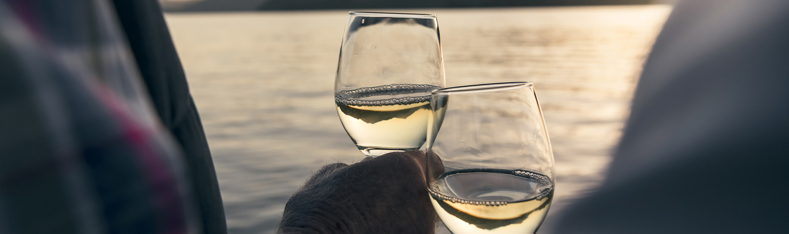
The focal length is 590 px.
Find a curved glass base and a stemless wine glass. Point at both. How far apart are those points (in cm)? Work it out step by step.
Curved glass base: pixel (381, 150), depth ≈ 49.0 cm
Stemless wine glass: pixel (388, 79), depth ≈ 47.2 cm
Gap across the image ≈ 5.8 cm
Depth gap = 49.0 − 47.2 = 1.8 cm
Distance = √(gap across the image² + depth gap²) = √(5.8² + 1.8²) = 6.1 cm
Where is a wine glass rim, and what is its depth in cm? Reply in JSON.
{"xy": [483, 87], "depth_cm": 37.6}
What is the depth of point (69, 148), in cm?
18.0
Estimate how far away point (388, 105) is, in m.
0.468
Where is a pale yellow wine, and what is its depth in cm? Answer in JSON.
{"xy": [386, 116], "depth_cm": 47.0}
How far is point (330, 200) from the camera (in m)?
0.430
